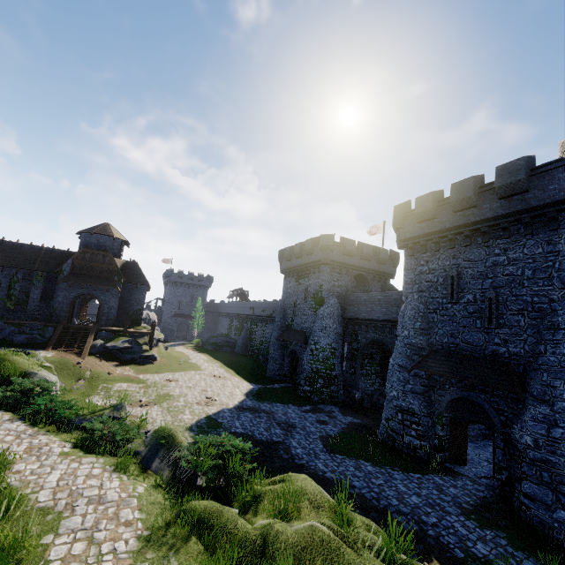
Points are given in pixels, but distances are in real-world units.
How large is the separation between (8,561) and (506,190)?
875 inches

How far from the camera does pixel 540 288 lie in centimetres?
1391

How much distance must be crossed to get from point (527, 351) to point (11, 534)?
1963 centimetres

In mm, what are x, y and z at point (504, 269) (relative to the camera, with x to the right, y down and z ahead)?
(12114, -698, 15414)

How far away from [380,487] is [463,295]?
11.6m

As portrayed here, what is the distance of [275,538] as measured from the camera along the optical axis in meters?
6.12

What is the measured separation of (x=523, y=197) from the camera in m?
14.7

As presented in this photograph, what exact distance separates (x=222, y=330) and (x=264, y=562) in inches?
2703

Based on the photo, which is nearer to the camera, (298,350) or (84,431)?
(84,431)

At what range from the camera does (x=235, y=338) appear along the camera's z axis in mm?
62625

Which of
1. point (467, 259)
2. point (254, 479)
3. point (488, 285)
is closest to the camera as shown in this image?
point (254, 479)

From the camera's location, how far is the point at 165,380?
27.6 metres

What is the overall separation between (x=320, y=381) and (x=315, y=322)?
6.04m

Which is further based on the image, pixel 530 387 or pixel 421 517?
pixel 530 387

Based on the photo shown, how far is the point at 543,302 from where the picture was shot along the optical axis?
13.7 metres

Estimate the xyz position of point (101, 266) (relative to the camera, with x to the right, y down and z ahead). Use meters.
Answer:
(-22.08, -1.99, 34.38)

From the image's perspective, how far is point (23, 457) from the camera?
852 cm

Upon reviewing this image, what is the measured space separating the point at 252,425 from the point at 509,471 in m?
14.1

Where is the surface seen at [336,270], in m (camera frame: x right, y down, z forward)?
(5.99, -1.32, 31.17)

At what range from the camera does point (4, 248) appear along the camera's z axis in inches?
1315

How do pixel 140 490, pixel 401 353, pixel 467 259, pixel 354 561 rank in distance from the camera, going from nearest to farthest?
pixel 354 561 < pixel 140 490 < pixel 467 259 < pixel 401 353

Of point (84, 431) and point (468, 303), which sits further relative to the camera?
point (468, 303)

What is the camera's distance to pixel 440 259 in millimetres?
18844
